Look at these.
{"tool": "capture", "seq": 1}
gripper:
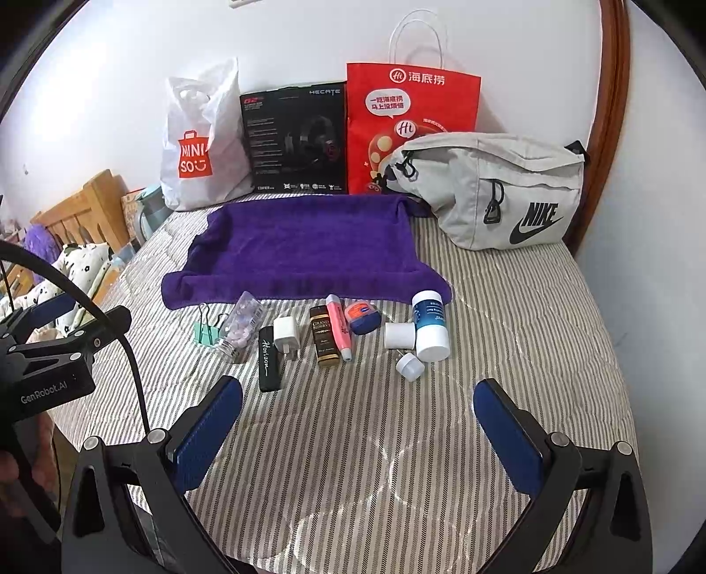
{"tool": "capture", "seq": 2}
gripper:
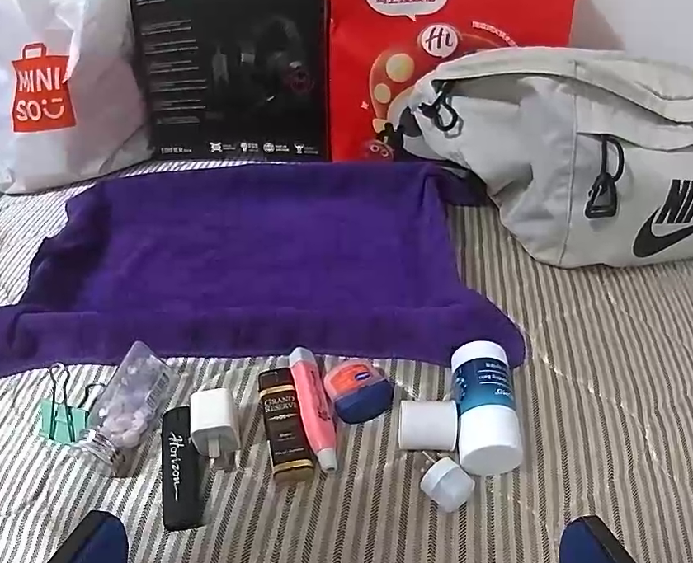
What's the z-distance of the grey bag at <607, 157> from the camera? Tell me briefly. Roughly 34.7 centimetres.
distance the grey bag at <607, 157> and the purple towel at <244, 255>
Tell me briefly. About 30.3 centimetres.
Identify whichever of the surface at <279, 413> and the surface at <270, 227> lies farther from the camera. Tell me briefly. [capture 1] That would be the surface at <270, 227>.
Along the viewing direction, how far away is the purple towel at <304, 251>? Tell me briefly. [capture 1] It's roughly 40.2 centimetres from the lens.
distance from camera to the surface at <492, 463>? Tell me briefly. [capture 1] The surface at <492, 463> sits about 20.4 centimetres away.
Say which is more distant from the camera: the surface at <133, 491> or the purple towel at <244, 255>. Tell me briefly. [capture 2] My answer is the purple towel at <244, 255>.
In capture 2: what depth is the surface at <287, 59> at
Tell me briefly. Approximately 48.6 centimetres.
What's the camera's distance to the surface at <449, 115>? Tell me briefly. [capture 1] Roughly 36.5 centimetres.
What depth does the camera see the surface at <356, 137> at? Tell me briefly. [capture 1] Roughly 42.1 centimetres from the viewpoint.
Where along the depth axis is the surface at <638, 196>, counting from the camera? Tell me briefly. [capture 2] Somewhere near 36.1 centimetres.
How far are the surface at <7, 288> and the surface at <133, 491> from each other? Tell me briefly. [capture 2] Just about 28.6 centimetres.
